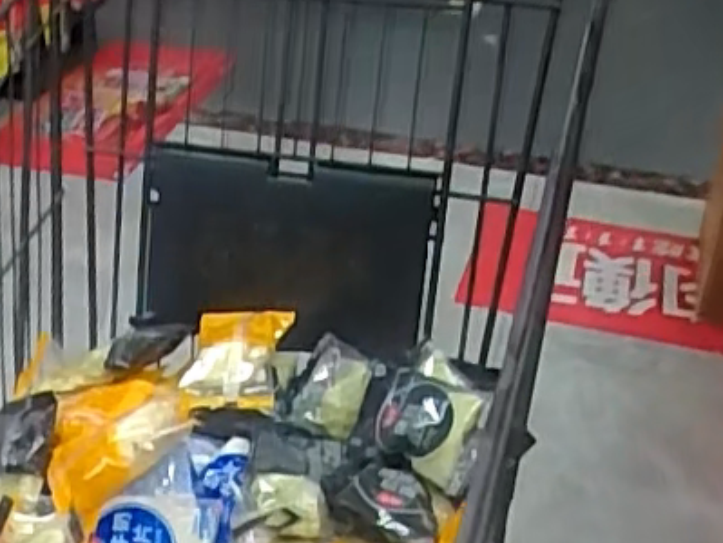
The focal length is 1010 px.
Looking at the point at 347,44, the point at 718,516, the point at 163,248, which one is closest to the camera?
the point at 163,248

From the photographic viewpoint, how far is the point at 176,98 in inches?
91.82

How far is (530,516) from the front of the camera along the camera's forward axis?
1340 mm

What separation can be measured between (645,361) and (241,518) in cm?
113.5

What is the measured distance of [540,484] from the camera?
1397 millimetres

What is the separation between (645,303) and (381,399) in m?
1.15

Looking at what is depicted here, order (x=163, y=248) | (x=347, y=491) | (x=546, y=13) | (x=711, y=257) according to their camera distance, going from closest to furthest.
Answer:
(x=347, y=491), (x=546, y=13), (x=163, y=248), (x=711, y=257)

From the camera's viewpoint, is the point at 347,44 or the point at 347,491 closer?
the point at 347,491

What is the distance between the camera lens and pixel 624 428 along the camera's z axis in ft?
4.93

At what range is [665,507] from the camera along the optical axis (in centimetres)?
139.3

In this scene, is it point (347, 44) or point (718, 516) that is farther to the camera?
point (347, 44)

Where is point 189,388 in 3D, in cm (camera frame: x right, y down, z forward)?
(-12.3, 8.3, 71.6)

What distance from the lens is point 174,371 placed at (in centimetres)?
78.2

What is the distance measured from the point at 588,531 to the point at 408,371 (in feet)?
2.39

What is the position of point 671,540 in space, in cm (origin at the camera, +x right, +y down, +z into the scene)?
(39.8, 34.7, 135.1)

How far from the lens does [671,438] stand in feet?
4.89

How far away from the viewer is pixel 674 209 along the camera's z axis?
1966 millimetres

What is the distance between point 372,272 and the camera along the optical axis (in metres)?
0.82

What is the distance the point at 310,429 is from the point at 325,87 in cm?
149.0

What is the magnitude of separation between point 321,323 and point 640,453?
76.4 centimetres

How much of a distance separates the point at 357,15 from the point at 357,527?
1.59 meters

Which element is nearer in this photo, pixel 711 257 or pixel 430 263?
pixel 430 263

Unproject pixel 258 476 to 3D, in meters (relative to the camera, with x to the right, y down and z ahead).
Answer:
(-0.067, 0.133, 0.657)
